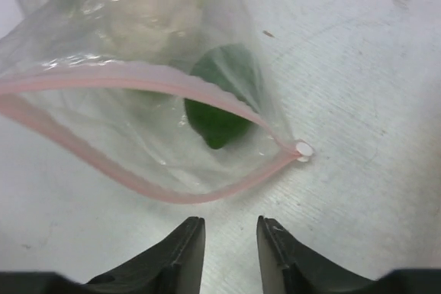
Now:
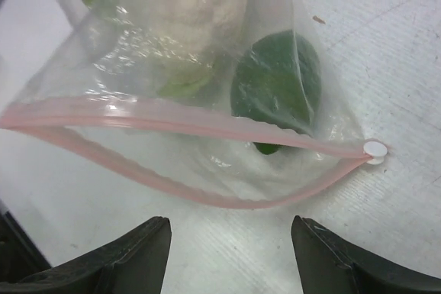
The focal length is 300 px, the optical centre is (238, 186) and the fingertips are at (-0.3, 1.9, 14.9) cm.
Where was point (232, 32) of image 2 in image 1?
[187, 38]
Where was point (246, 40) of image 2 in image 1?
[199, 48]
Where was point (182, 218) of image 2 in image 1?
[139, 217]
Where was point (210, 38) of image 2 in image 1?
[167, 41]
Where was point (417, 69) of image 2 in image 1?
[347, 77]
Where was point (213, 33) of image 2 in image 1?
[170, 38]
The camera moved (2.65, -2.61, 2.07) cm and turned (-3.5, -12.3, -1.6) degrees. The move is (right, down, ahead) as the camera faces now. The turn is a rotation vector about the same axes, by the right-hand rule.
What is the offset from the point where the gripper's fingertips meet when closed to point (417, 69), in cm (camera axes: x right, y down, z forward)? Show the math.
In image 1: (347, 77)
Lens distortion: small
Without the rotation = (347, 77) rotated by (3.5, 12.3, 1.6) degrees = (436, 46)
Disparity in y = 46 - 69 = -23 px
Pixels from centre = 46 - 186 = -140 px
Depth = (focal length * move down - pixels from centre * move ahead) / disparity = (300 * (-2.61) - (-140) * 2.07) / (-23) = (-783 - (-289.8)) / (-23) = -493.2 / (-23) = 21.4 cm
Right of the camera ~ 12.9 cm
Down from the camera ~ -8.5 cm
Offset = (right, down, depth) - fingertips = (12.9, -8.5, 21.4) - (-0.3, 1.9, 14.9) = (13.2, -10.4, 6.5) cm
Between the fingers? no
